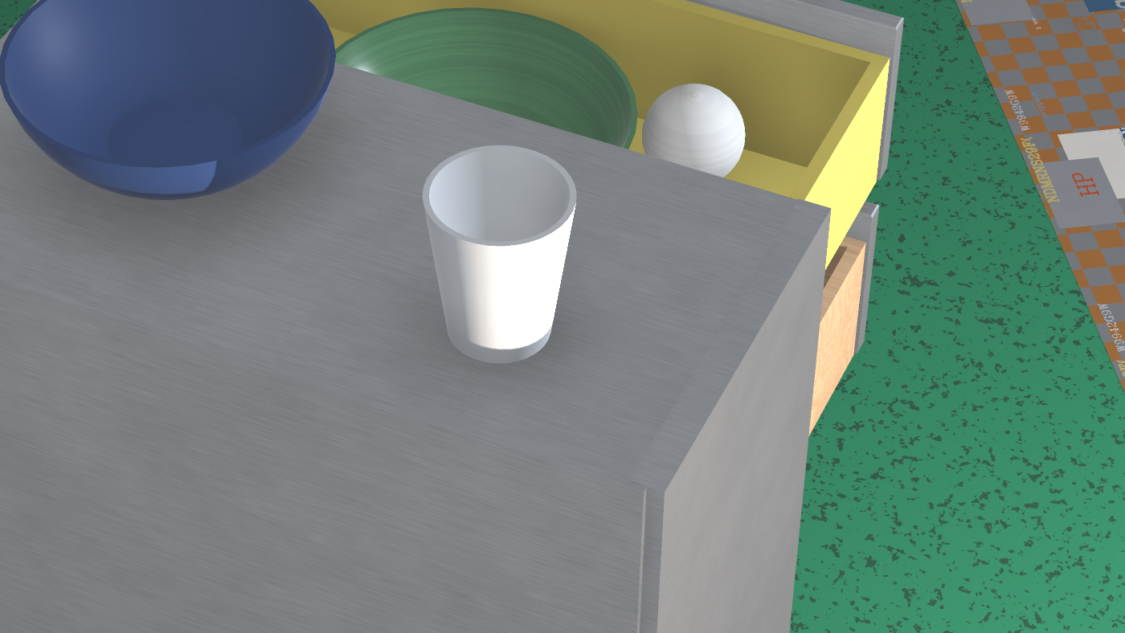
The depth of the bowl at (167, 88) is 5.2 ft.
Of the ball at (695, 129) and the cup at (499, 277), the shallower in depth is the cup.
Of point (1123, 181) and point (759, 283), the one in front from the camera's view is point (759, 283).
In the real scene, the ball at (695, 129) and point (1081, 336) are separated by 2.1 ft, point to point.
Out of point (291, 272) and point (14, 10), the one further from the camera is point (14, 10).
Seen from the camera, of point (1081, 336) and point (173, 285) the further one is point (1081, 336).
As the crow flies, the cup at (499, 277) to point (1123, 181) is 7.8 ft.
